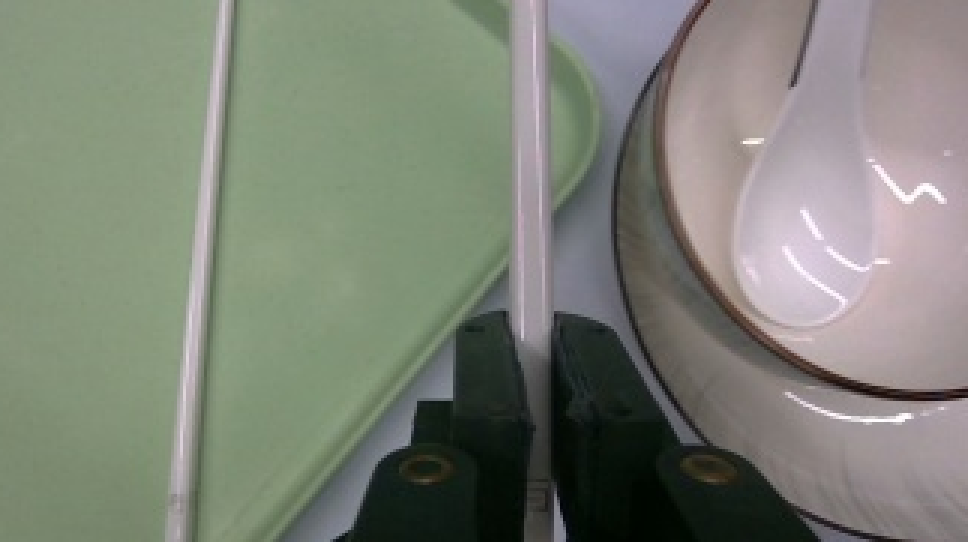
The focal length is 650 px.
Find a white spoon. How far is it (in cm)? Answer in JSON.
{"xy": [804, 232], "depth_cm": 18.7}
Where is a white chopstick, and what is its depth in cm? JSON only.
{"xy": [184, 477], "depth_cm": 20.3}
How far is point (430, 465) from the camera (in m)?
0.074
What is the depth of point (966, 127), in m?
0.183
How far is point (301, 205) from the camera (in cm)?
21.5
